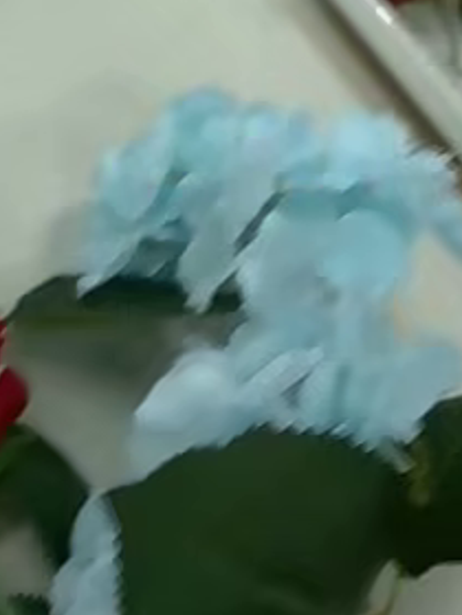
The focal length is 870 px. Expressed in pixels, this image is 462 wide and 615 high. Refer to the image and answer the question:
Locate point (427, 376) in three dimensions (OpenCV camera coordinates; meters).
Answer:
(0.064, 0.022, 0.288)

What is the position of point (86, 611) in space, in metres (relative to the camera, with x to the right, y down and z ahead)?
(-0.036, 0.076, 0.225)

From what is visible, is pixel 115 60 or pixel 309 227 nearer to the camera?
pixel 309 227

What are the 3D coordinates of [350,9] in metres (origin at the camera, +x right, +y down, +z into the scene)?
(0.084, -0.208, 0.583)

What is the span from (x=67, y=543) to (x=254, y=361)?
84 mm

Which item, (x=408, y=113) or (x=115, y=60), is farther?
(x=408, y=113)

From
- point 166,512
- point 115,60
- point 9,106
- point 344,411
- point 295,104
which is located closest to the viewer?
point 166,512

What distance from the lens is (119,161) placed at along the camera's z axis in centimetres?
35.4

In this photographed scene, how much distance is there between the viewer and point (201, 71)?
0.478 m

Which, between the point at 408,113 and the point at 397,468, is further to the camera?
the point at 408,113

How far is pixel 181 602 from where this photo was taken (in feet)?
0.718

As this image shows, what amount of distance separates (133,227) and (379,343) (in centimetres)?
10.6

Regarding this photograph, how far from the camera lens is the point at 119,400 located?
1.117 ft

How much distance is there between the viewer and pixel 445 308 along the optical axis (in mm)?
526

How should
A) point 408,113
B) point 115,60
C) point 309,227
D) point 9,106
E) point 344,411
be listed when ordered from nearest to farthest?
point 344,411
point 309,227
point 9,106
point 115,60
point 408,113

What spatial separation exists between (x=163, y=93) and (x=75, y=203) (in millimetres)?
105

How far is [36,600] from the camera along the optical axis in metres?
0.266

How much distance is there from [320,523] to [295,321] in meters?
0.087

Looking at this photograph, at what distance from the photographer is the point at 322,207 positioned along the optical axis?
318mm

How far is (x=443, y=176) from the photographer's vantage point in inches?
13.33

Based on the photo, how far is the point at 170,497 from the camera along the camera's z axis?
217mm

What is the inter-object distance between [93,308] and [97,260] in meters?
0.033

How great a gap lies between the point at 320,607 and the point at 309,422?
48 millimetres
